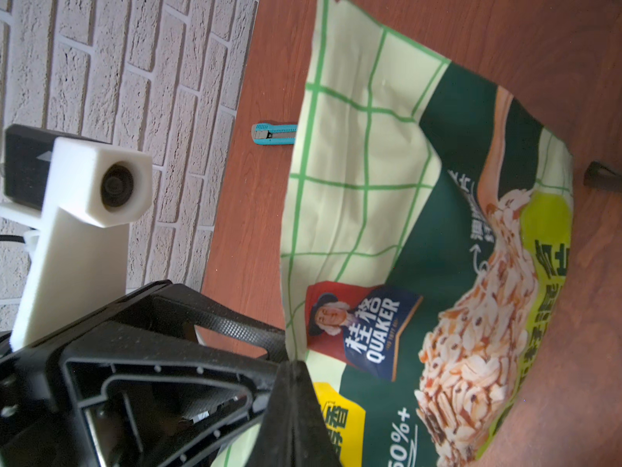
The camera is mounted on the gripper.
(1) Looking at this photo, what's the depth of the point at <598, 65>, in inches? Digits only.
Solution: 7.4
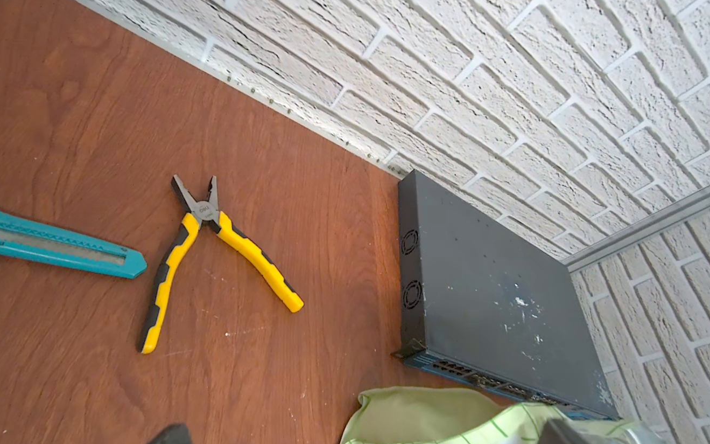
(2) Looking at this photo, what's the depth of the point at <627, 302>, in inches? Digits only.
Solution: 30.2
